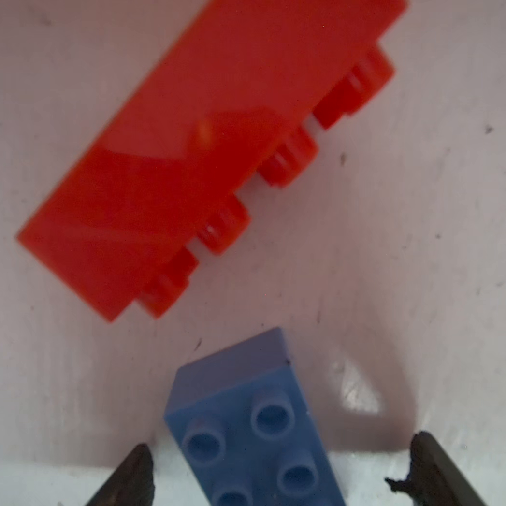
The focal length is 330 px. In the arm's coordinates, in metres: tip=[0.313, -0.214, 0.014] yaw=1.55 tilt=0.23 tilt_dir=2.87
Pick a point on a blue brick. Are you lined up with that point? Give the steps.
Blue brick: at (236, 415)
Going straight down, the gripper lands at: (250, 468)
Gap right in the picture ≈ -0.004 m
Gap up in the picture ≈ 0.027 m
Picture right, in the arm's axes = (cos(yaw), sin(yaw)) = (cos(1.55), sin(1.55)) = (0.021, 1.000)
Picture up, in the arm's axes = (-sin(yaw), cos(yaw)) = (-1.000, 0.021)
Move = gap right × picture right + gap up × picture up = -0.004 × (0.021, 1.000) + 0.027 × (-1.000, 0.021) = (-0.027, -0.003) m
Goal = tip + move = (0.313, -0.214) + (-0.027, -0.003) = (0.286, -0.217) m
Length of the move = √((-0.027)² + (-0.003)²) = 0.027 m
Lined up (within 0.02 m)? 0.027 ≥ 0.02, so no
